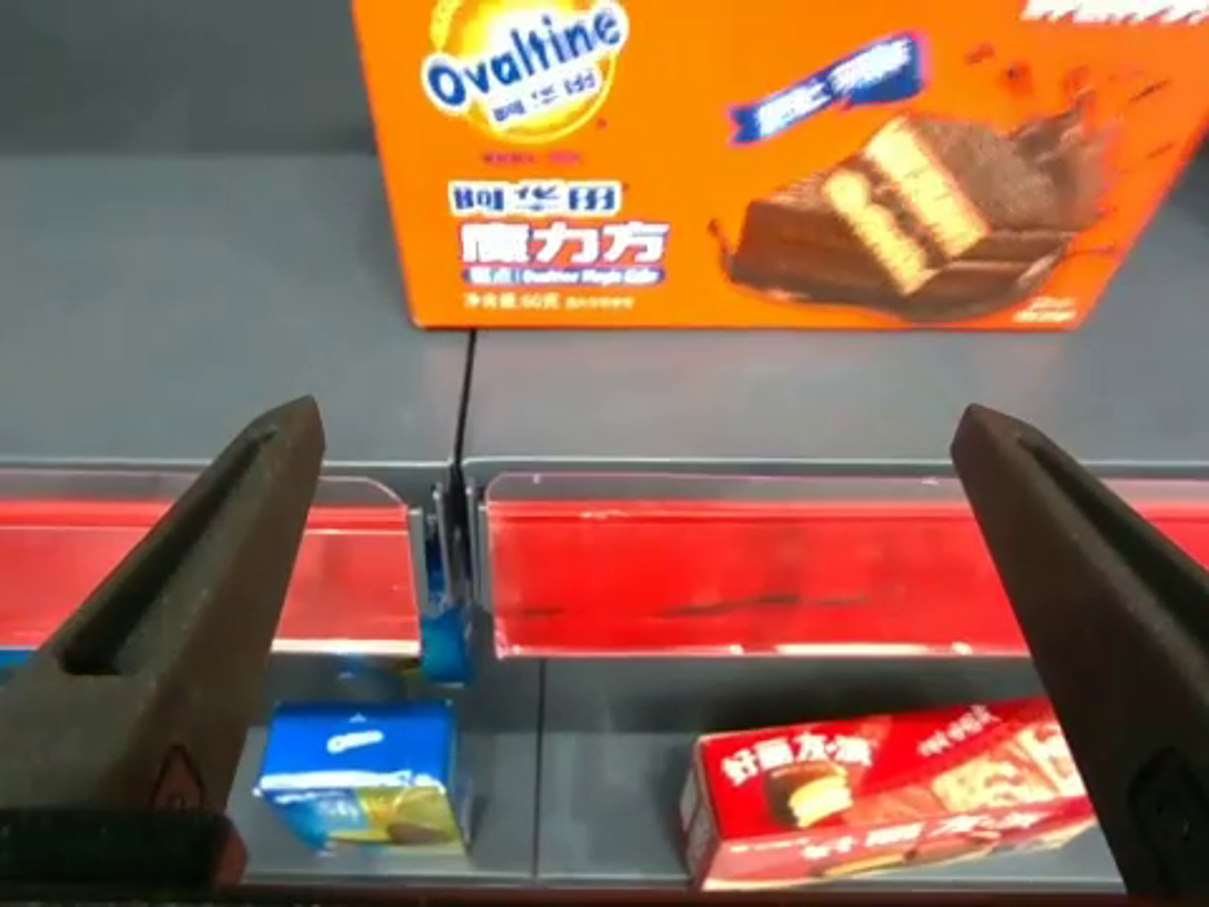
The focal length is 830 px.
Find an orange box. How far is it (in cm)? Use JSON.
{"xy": [792, 152], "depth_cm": 19.2}
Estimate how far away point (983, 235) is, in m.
0.21
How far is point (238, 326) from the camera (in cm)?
21.9
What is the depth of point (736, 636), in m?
0.22
